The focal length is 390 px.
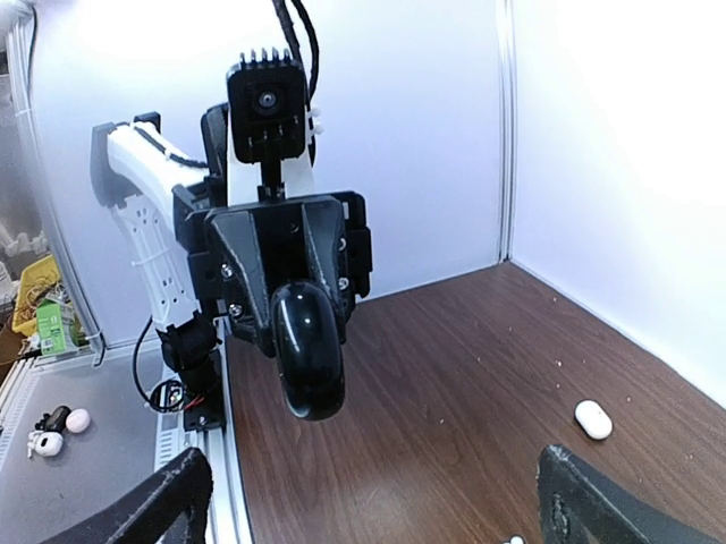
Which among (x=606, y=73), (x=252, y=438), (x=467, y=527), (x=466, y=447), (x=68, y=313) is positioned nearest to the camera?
(x=467, y=527)

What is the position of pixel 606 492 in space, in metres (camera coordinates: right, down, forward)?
(0.050, 0.047, 0.061)

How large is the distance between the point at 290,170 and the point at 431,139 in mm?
677

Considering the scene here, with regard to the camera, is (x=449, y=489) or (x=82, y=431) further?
(x=82, y=431)

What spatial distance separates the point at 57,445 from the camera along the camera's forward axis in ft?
1.43

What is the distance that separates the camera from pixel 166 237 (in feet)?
1.60

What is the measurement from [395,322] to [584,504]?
0.68 meters

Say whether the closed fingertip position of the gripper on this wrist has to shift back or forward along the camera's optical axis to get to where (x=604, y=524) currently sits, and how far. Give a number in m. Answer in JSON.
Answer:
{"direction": "back", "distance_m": 0.035}

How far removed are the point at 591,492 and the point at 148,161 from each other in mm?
423

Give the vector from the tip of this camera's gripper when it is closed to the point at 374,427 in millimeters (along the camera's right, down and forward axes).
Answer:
(8, 169, 421)

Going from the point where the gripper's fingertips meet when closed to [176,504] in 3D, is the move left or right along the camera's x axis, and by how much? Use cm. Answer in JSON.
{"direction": "left", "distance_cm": 4.7}

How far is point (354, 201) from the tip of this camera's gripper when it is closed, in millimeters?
155

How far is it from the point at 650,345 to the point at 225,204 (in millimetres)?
733

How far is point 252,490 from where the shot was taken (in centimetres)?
42.3

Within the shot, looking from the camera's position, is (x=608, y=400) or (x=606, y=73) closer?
(x=608, y=400)

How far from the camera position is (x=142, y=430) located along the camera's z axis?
0.51m

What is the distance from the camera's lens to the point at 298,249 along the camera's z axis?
0.654 feet

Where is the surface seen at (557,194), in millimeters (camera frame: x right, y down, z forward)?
(417, -166, 770)

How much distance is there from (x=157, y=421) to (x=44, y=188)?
0.48 meters

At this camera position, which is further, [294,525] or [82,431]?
[82,431]

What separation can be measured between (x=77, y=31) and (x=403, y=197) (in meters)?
0.76

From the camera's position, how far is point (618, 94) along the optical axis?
0.55m

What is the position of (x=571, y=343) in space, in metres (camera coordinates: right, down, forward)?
(0.370, 0.136, 0.628)

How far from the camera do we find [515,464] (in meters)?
0.43

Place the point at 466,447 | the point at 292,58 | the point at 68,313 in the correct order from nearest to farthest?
the point at 292,58, the point at 466,447, the point at 68,313

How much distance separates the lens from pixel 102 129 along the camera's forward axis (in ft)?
1.19

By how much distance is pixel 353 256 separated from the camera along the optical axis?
218 millimetres
